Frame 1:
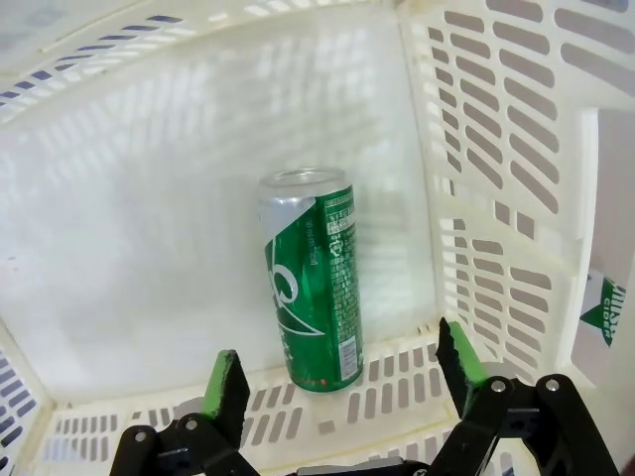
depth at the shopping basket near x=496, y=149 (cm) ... 14.4
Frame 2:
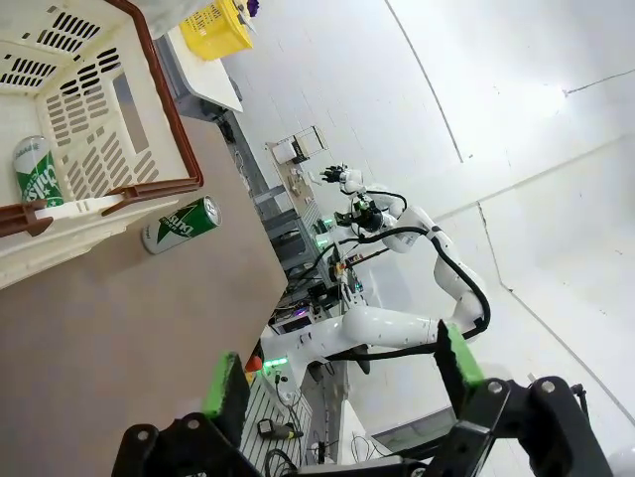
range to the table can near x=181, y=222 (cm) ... 53.8
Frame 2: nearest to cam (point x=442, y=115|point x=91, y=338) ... point x=91, y=338
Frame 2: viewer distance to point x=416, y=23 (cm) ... 388.3
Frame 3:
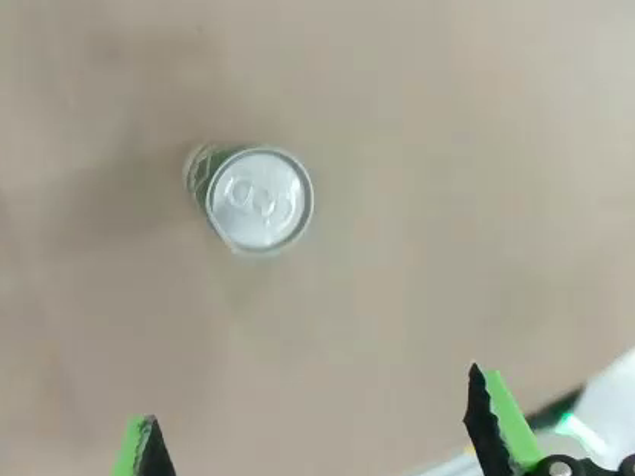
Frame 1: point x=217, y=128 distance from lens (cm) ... 19.4
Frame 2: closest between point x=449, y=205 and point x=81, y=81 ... point x=81, y=81
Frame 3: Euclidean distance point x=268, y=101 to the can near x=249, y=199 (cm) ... 14.8
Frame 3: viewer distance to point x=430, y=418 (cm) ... 49.0
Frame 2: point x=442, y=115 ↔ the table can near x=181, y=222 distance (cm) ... 438.1
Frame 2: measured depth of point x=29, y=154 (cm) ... 29.2
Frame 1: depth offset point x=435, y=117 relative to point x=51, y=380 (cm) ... -4.6
